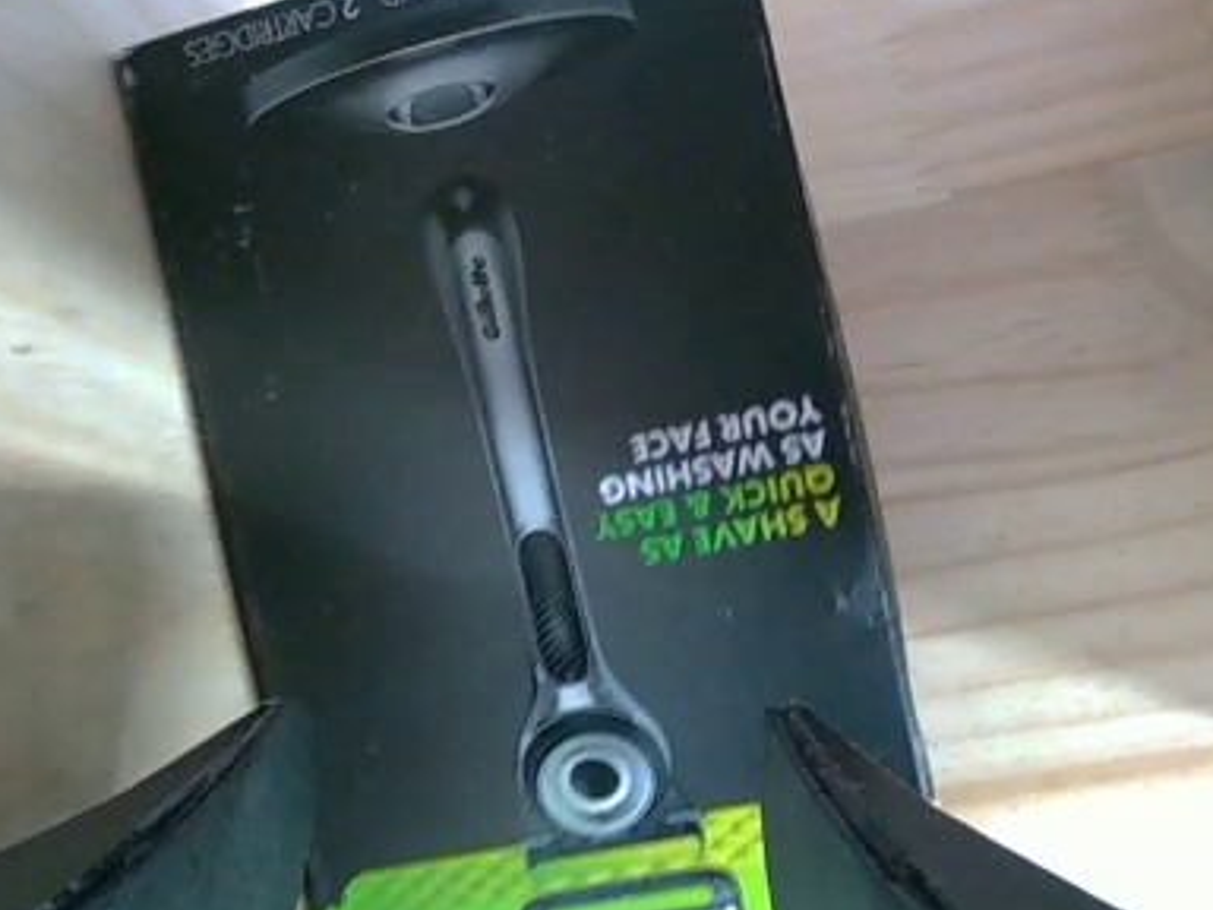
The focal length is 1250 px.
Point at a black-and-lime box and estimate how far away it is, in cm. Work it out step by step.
Position in the image: (519, 390)
Endpoints: (242, 616), (866, 469)
Size in the image = sqrt((866 - 242)^2 + (616 - 469)^2) = 641 px
Actual size ≈ 9.9 cm
Distance from the camera = focal length * actual size / size in the image = 1250 * 9.9 / 641 = 19.3 cm
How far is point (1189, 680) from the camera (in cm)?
26.0
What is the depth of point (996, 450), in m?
0.270
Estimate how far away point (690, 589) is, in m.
0.187
